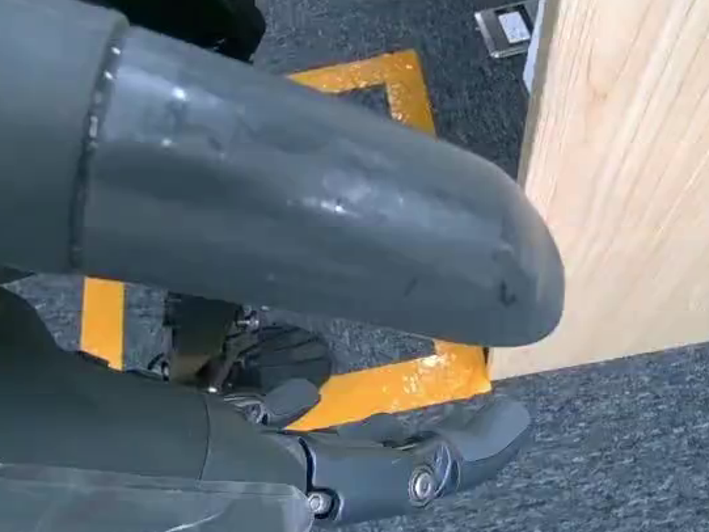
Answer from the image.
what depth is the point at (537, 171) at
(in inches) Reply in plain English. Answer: Close to 12 inches.
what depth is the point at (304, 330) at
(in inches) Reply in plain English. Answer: Close to 29 inches.
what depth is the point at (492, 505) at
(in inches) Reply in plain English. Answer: Close to 24 inches.
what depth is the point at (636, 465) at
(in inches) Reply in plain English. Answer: Close to 24 inches.
